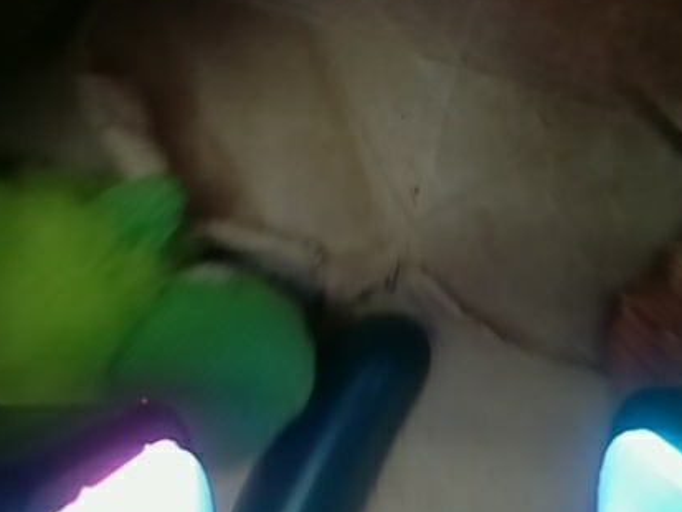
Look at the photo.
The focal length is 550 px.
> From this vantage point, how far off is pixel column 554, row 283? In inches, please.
The camera is 4.8 inches from pixel column 554, row 283.
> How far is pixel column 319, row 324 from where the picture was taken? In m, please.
About 0.112 meters from the camera.
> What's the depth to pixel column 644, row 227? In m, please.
About 0.123 meters.
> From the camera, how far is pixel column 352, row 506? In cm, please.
I'd say 10.4 centimeters.
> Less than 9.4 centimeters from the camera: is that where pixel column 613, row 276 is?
Nope.
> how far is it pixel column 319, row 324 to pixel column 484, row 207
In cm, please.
Best guess: 4.5 centimeters.
